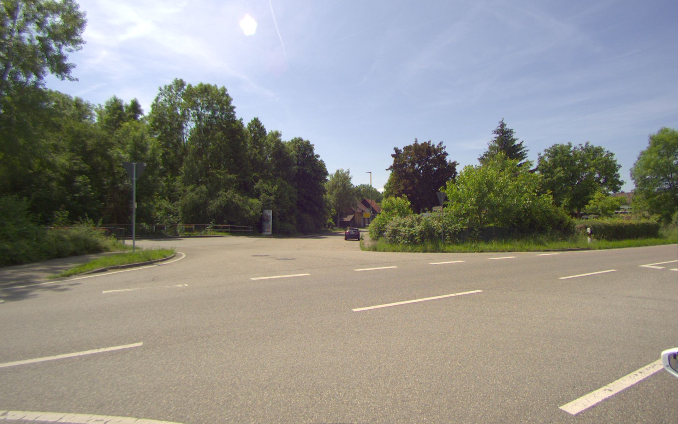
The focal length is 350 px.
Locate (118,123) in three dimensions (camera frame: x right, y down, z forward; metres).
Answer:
(-25.48, -9.98, 39.63)

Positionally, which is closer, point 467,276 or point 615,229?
point 467,276

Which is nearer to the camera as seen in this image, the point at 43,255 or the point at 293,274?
the point at 293,274

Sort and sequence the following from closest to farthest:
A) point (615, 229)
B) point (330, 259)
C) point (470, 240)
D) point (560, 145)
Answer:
point (330, 259)
point (470, 240)
point (615, 229)
point (560, 145)

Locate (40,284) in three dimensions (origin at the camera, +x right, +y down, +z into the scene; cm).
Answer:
(-633, 142, 730)

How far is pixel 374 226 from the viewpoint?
33731mm

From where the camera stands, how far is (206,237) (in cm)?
2855

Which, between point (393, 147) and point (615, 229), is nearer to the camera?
point (615, 229)

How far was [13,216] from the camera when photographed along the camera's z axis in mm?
12898

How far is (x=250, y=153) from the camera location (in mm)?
44645

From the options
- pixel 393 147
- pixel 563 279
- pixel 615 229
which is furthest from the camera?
pixel 393 147

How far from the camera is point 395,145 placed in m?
50.3

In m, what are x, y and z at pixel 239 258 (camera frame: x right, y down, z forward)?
(-3.66, 1.51, 12.52)

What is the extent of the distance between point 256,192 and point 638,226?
124ft

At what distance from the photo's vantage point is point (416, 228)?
19.1 m

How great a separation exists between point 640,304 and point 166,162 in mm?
50954

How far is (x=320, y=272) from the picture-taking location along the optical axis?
9.12m

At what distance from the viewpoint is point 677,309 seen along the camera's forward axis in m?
5.51

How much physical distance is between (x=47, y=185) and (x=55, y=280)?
83.1ft

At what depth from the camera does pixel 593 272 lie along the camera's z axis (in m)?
8.86

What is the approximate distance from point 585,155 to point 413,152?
37624 mm

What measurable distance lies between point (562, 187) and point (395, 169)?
33369mm

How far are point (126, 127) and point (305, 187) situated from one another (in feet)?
96.0
